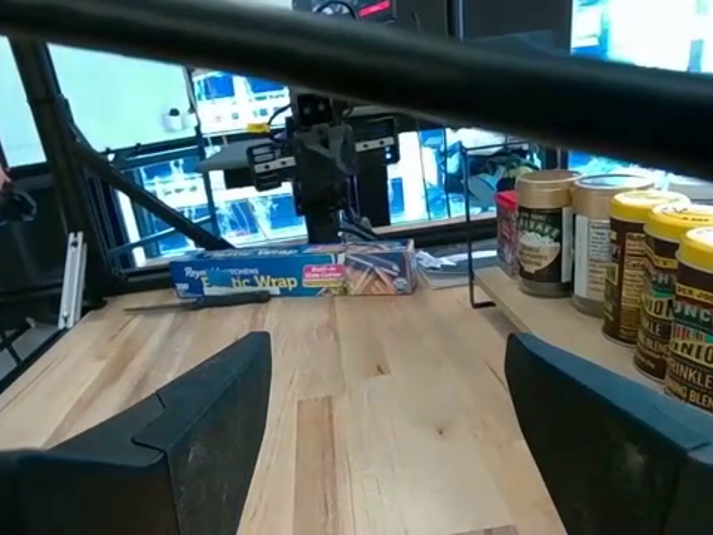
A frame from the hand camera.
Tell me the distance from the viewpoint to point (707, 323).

24.6 cm

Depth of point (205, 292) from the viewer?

68.9 cm

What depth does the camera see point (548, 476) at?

8.8 cm

